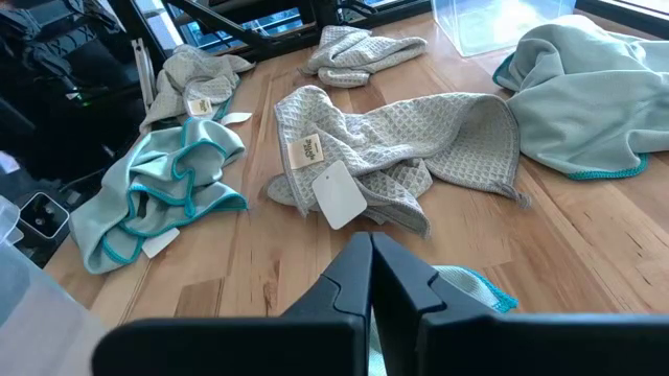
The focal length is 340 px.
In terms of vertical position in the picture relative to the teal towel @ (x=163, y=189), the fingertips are further down.
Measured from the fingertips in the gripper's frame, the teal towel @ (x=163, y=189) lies 0.198 m left, 0.069 m down and 0.235 m forward.
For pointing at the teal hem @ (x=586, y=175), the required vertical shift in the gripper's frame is down.
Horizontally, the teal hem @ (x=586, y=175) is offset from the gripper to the right.
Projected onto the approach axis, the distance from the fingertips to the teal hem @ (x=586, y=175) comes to 0.151 m.
